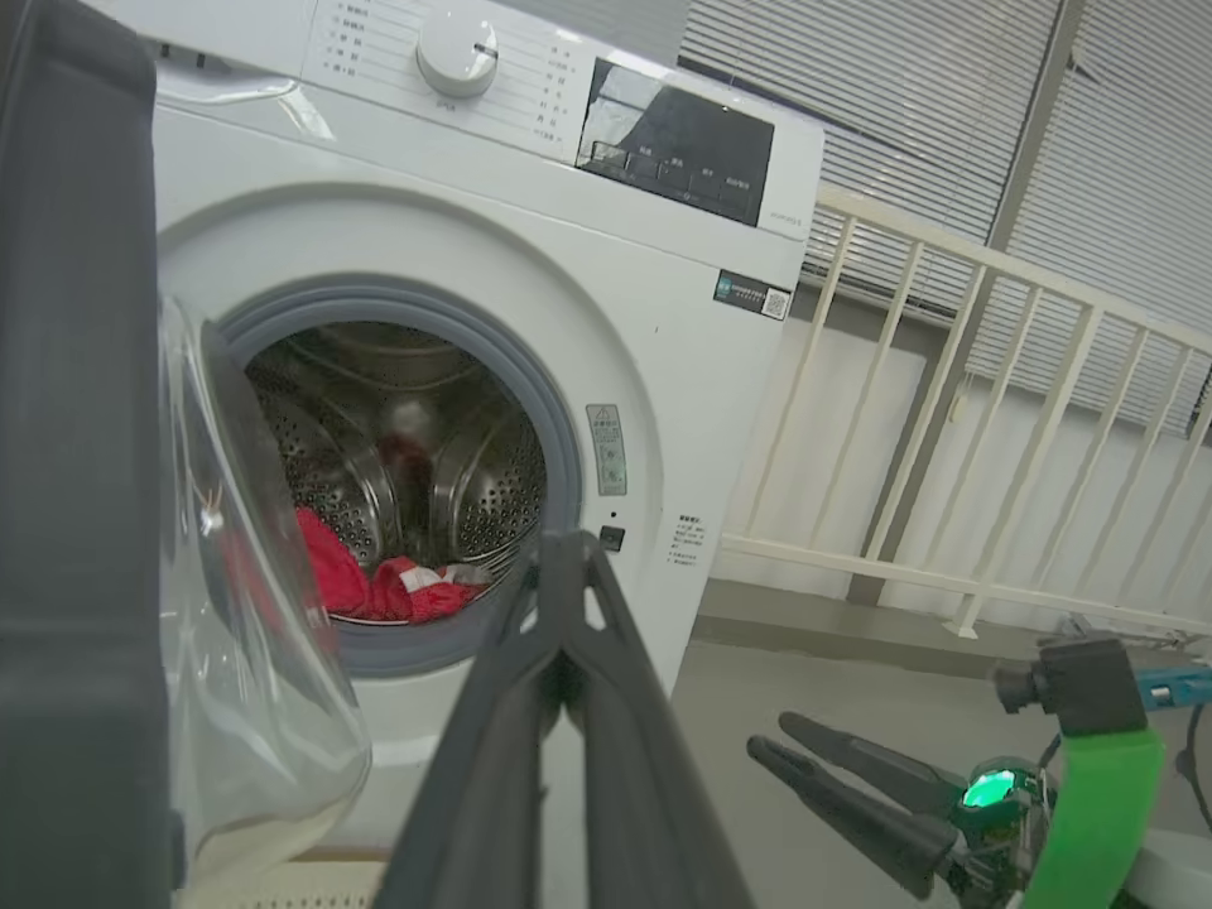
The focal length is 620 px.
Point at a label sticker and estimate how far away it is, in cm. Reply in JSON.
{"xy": [751, 294], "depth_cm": 46.7}
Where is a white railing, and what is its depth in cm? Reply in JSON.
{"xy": [1183, 585], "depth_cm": 167.7}
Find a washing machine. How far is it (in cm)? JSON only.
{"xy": [465, 248], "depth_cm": 44.1}
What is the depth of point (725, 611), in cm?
143.2
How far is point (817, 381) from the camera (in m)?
1.426
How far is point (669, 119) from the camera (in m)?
0.433
